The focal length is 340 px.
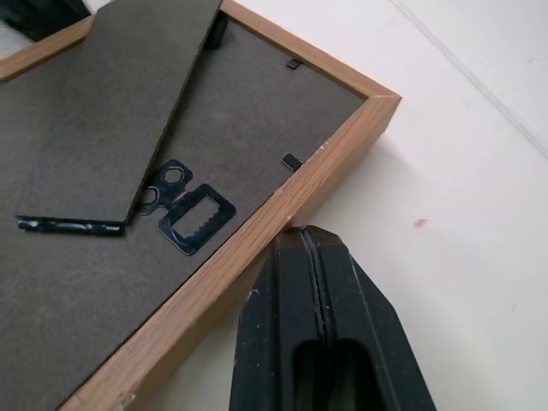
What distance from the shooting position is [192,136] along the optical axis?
0.114 meters

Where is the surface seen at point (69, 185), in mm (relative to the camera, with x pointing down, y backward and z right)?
(-6, -101, -60)

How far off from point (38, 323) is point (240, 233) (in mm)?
55

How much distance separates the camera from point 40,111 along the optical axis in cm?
12.0

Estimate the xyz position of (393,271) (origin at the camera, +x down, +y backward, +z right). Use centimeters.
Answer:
(2.3, -11.6, 4.3)

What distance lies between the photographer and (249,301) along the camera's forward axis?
0.229 ft

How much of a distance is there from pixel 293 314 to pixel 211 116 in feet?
0.264

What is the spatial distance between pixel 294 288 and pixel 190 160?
6.1 centimetres

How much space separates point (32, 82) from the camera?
0.423 ft

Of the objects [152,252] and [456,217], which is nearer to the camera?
[152,252]

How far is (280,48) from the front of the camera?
13.5cm

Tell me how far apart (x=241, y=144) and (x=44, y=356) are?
0.257 ft

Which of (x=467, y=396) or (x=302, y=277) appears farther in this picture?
(x=467, y=396)

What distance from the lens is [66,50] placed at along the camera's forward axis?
0.137m

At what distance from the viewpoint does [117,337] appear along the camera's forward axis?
3.14 inches

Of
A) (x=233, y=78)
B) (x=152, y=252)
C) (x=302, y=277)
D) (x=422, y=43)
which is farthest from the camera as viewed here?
(x=422, y=43)

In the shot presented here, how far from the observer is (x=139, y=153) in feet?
0.349

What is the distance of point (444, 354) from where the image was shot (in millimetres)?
103

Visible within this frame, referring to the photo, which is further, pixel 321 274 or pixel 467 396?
pixel 467 396

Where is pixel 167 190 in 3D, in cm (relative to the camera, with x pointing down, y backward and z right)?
(-0.4, -10.3, -3.1)

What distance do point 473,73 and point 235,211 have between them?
0.502 feet

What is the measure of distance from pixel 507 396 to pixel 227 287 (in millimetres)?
89

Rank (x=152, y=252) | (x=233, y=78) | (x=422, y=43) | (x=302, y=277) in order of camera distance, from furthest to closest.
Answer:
(x=422, y=43) → (x=233, y=78) → (x=152, y=252) → (x=302, y=277)
